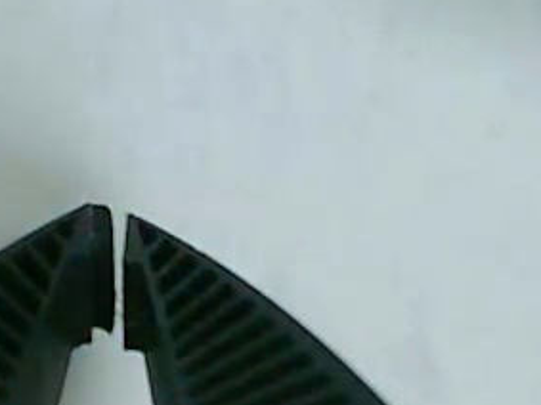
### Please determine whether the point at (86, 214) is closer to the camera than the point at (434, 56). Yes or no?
yes

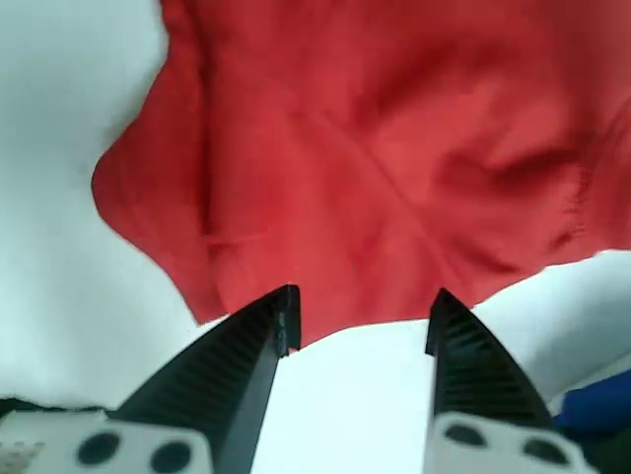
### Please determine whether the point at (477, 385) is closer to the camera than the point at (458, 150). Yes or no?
yes

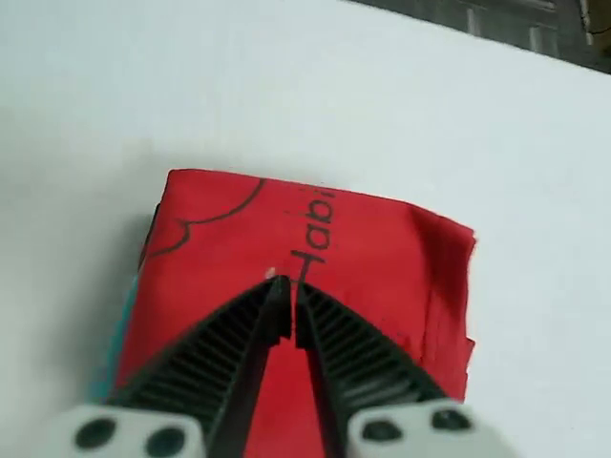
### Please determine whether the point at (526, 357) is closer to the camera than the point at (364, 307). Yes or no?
no

